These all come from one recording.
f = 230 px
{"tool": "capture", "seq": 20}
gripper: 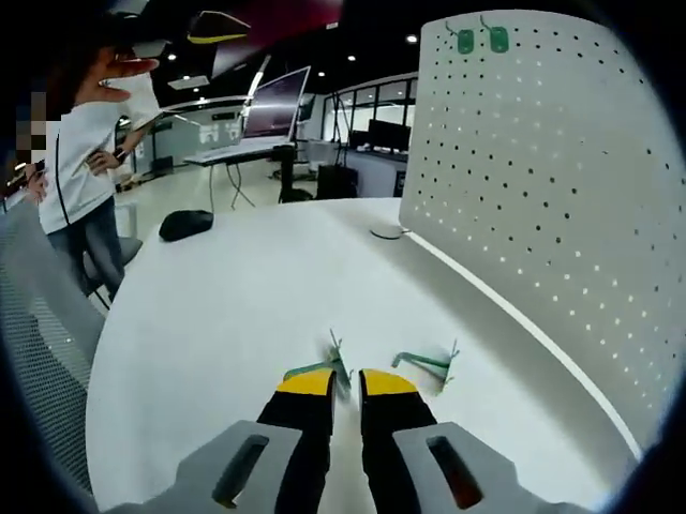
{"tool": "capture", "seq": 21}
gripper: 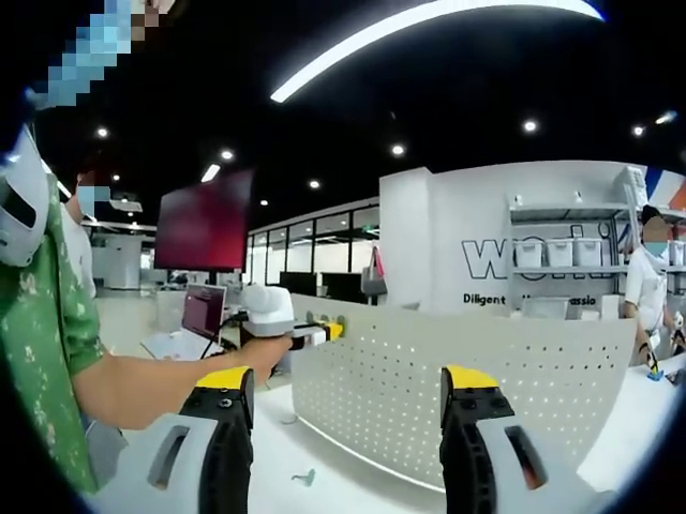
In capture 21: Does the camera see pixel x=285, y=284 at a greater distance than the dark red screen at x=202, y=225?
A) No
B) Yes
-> B
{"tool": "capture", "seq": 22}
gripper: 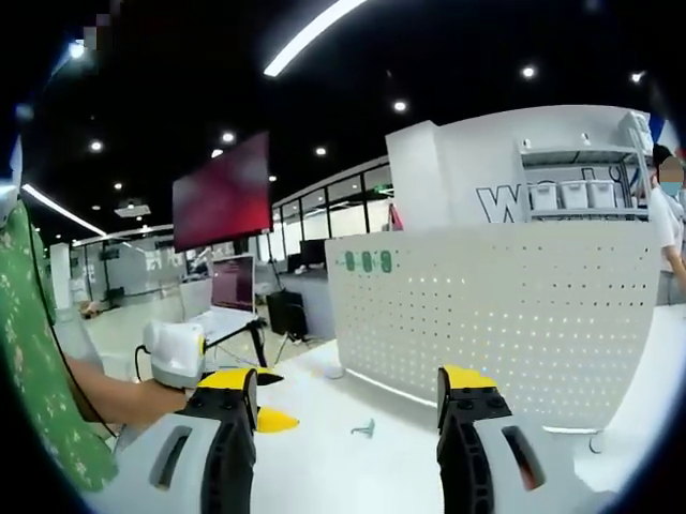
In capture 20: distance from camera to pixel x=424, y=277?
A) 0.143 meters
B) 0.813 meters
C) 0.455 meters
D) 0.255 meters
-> D
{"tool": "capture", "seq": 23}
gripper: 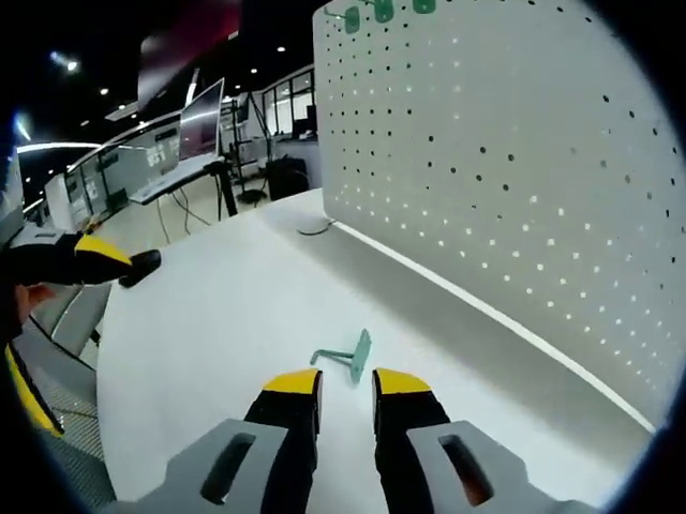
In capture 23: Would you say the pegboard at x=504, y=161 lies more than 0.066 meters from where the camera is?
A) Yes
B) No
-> A
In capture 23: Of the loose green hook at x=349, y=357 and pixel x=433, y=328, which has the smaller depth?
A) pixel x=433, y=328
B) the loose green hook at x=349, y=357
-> B
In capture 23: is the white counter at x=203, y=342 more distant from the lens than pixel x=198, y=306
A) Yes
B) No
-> B
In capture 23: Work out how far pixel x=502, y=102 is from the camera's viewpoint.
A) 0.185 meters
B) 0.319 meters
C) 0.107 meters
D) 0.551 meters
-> C
